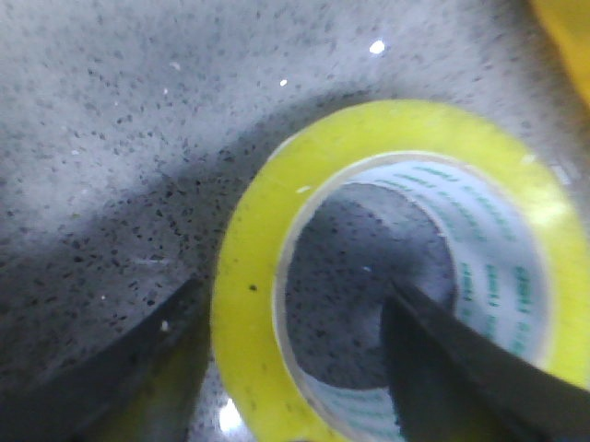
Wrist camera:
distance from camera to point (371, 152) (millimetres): 122
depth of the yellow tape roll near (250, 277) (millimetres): 112
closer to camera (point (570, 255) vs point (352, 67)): point (570, 255)
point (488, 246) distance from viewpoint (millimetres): 148
